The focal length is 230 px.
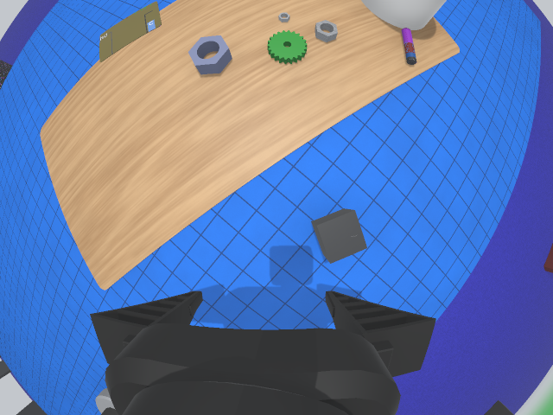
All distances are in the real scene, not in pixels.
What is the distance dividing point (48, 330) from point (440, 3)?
0.63 metres

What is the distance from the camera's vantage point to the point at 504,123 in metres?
0.18

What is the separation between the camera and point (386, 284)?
0.19 m

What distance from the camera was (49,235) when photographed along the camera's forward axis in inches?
7.51

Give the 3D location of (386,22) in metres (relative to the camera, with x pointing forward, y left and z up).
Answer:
(0.176, -0.117, 0.197)

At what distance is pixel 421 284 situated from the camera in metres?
0.19

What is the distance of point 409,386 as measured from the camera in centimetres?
99.2

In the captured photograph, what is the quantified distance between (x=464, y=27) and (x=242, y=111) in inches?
12.74

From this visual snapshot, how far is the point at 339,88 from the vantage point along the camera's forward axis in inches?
7.08

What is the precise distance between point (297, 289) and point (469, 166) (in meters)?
0.21

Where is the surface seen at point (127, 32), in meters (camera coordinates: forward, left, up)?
(0.179, 0.172, 0.202)

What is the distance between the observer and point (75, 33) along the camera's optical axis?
18.1 cm

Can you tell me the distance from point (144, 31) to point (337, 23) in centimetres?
20.6

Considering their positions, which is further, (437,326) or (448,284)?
(437,326)

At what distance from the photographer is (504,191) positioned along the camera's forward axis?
181 mm

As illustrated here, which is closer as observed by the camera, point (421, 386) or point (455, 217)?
point (455, 217)
